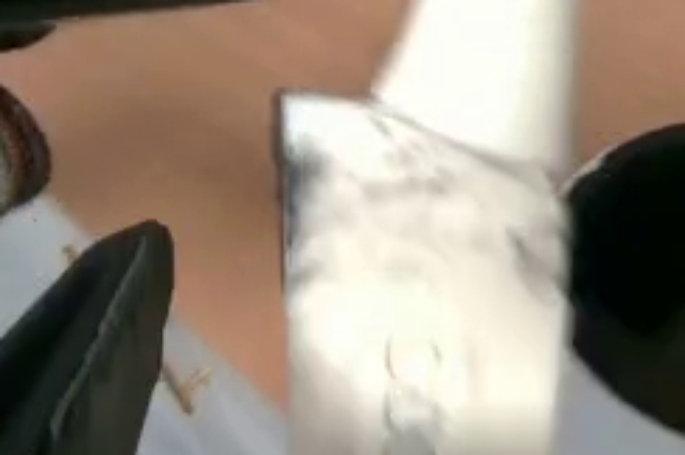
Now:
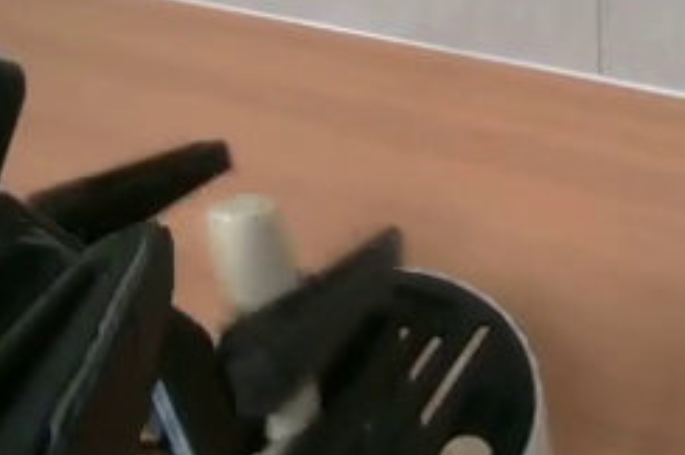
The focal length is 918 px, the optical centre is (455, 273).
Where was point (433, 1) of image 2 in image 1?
out of view
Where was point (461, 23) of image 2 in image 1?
out of view
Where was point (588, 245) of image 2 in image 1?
out of view
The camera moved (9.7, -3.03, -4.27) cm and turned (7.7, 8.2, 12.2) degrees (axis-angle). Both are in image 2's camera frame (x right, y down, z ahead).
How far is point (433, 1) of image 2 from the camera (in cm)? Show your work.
In image 1: out of view, so can't triangulate
Depth by eye: about 87.7 cm
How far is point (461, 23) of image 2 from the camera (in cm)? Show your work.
In image 1: out of view, so can't triangulate
Depth by eye: about 88.0 cm
